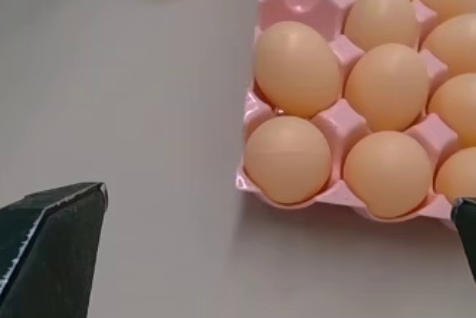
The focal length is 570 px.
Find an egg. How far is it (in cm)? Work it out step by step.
Location: (288, 151)
Edge pixels: (260, 127), (318, 191)
Size in the image = √((318 − 260)² + (191 − 127)²) = 86 px
Physical size ≈ 3.8 cm
Distance from the camera = focal length × physical size / size in the image = 570 × 3.8 / 86 = 25.2 cm
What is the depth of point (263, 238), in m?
0.261
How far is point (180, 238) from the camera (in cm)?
25.6
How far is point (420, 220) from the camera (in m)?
0.279
